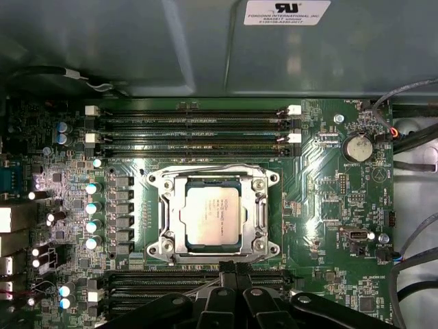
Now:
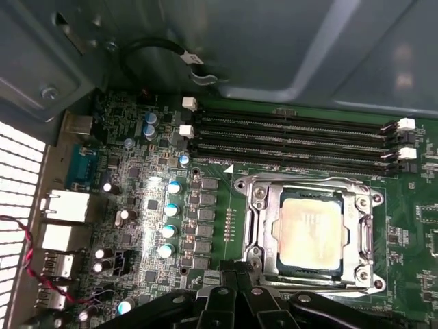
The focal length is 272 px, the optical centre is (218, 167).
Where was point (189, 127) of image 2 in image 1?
[94, 135]
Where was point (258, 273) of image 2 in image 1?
[171, 252]
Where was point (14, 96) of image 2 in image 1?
out of view
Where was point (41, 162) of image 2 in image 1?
out of view
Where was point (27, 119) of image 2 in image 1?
out of view
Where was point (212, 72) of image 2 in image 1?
[109, 79]
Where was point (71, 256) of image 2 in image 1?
[10, 258]
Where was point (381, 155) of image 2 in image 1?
[276, 139]
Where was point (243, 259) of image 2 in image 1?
[159, 242]
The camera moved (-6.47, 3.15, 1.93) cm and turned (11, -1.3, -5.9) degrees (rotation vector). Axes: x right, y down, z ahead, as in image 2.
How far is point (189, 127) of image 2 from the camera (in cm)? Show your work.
Same point in image 1: (94, 135)
Lens distortion: small
With the camera's turn undone = (94, 135) rotated by (-11, 1.3, 5.9) degrees = (104, 175)
Disparity in x = 104 - 189 = -85 px
Pixels from centre = 104 - 218 = -114 px
Depth = (focal length * move right - pixels from centre * move ahead) / disparity = (272 * (-6.47) - (-114) * 1.93) / (-85) = (-1759.84 - (-220.02)) / (-85) = -1539.82 / (-85) = 18.1 cm
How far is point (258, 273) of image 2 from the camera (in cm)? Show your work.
Same point in image 1: (171, 252)
Lens distortion: small
With the camera's turn undone = (171, 252) rotated by (-11, 1.3, 5.9) degrees = (162, 308)
Disparity in x = 162 - 258 = -96 px
Pixels from centre = 162 - 218 = -56 px
Depth = (focal length * move right - pixels from centre * move ahead) / disparity = (272 * (-6.47) - (-56) * 1.93) / (-96) = (-1759.84 - (-108.08)) / (-96) = -1651.76 / (-96) = 17.2 cm
